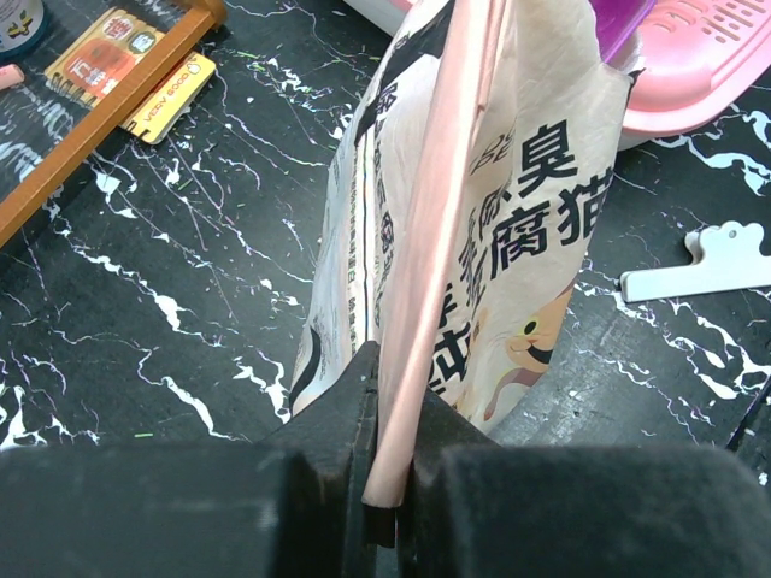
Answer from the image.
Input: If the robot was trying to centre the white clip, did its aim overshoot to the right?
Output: no
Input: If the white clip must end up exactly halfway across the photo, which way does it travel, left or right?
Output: left
